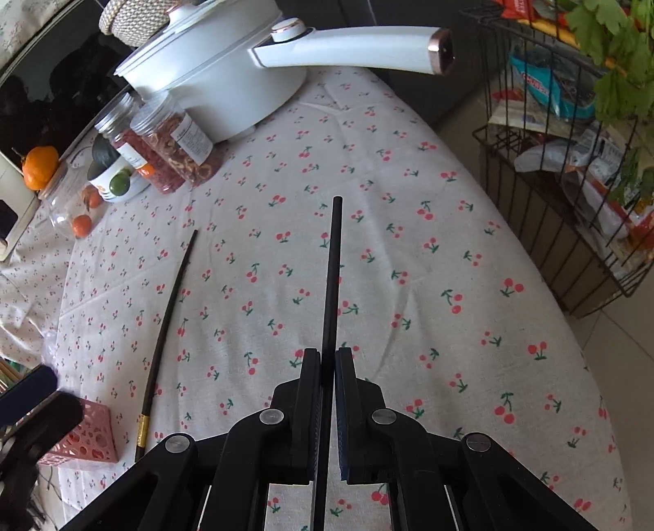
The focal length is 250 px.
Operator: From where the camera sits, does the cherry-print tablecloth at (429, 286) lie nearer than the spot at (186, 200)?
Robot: yes
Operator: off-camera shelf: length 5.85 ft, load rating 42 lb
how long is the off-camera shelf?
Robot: 5.85 ft
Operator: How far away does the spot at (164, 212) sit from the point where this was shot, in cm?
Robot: 34.8
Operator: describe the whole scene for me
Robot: A black gripper reaches over a table covered in a white cloth with small red cherries, with a thin dark stick lying on the left and another long dark stick upright at the jaws. A white long-handled pot, jars and a few small round items sit toward the back left. On the right, a black wire basket holds packaged goods, with green leaves above it.
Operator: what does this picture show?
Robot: A robot-style gripper over a cherry-patterned tablecloth, with a white pot, jars, thin dark sticks and a wire basket of packages around it.
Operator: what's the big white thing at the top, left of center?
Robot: A white pot with a long handle
